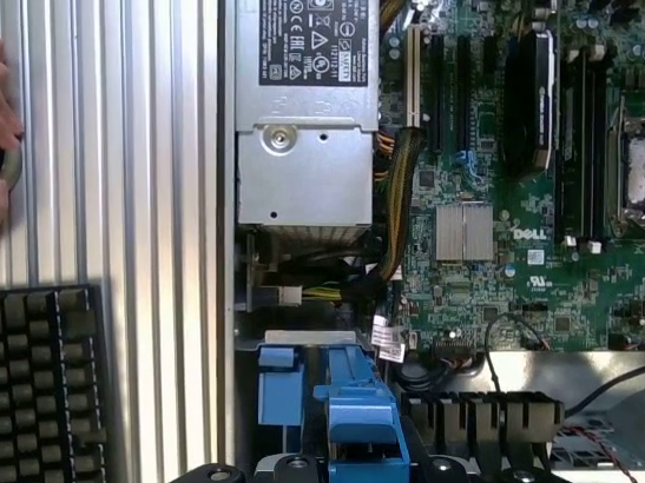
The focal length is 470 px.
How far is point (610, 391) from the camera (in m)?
0.376
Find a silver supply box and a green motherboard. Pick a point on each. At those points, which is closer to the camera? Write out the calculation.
Silver supply box: pixel (307, 64), depth: about 21.4 cm
Green motherboard: pixel (626, 293), depth: about 36.9 cm
Depths: 21.4 < 36.9
Closer to the camera: silver supply box
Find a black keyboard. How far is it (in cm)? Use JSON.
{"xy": [26, 370], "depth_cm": 35.0}
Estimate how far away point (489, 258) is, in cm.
35.8
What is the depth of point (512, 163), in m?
0.330
